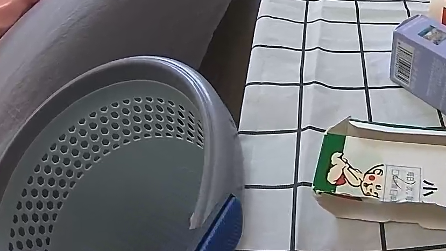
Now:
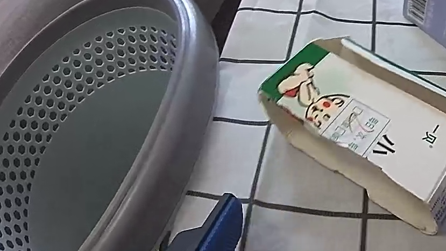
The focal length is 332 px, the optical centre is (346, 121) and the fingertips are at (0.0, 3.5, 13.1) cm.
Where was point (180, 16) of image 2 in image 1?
[196, 92]
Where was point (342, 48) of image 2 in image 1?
[351, 127]
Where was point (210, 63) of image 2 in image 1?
[233, 138]
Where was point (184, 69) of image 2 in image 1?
[214, 145]
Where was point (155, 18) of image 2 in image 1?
[163, 91]
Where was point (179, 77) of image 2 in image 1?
[213, 154]
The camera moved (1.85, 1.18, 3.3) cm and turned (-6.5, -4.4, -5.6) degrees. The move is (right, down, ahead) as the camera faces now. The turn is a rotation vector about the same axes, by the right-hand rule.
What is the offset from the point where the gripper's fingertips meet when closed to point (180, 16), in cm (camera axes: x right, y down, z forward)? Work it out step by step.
Same point in image 1: (196, 92)
Lens distortion: too large to triangulate
Depth ≈ 16.6 cm
Right of the camera ≈ -9.5 cm
Down from the camera ≈ -6.0 cm
Offset = (right, down, depth) - fingertips = (-9.5, -6.0, 16.6) - (0.0, 3.5, 13.1) = (-9.5, -9.5, 3.5) cm
Between the fingers? no
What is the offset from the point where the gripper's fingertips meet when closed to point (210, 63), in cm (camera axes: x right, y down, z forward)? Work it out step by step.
Same point in image 1: (233, 138)
Lens distortion: too large to triangulate
Depth ≈ 15.7 cm
Right of the camera ≈ -6.9 cm
Down from the camera ≈ -2.9 cm
Offset = (right, down, depth) - fingertips = (-6.9, -2.9, 15.7) - (0.0, 3.5, 13.1) = (-6.9, -6.4, 2.6) cm
Between the fingers? no
